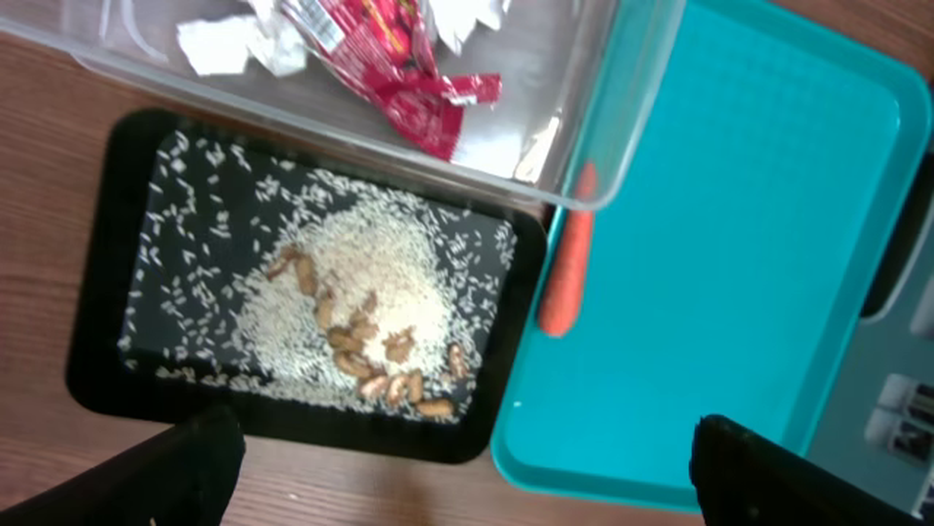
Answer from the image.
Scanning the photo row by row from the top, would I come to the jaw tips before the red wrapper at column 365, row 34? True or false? False.
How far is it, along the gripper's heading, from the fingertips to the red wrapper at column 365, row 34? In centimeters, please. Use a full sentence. Looking down the gripper's axis, the fingertips are behind the red wrapper at column 365, row 34 by 23.7 cm.
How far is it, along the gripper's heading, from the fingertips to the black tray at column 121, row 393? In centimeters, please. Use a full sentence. Looking down the gripper's axis, the fingertips are behind the black tray at column 121, row 393 by 17.3 cm.
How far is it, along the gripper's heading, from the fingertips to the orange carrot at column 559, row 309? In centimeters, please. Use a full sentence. Looking down the gripper's axis, the fingertips are behind the orange carrot at column 559, row 309 by 22.7 cm.
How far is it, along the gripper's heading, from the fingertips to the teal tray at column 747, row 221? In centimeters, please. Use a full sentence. Looking down the gripper's axis, the fingertips are behind the teal tray at column 747, row 221 by 29.9 cm.
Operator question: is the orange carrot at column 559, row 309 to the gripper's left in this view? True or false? false
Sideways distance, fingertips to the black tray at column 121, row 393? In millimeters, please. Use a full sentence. The side-to-side move that centers the gripper on the black tray at column 121, row 393 is 232 mm left.
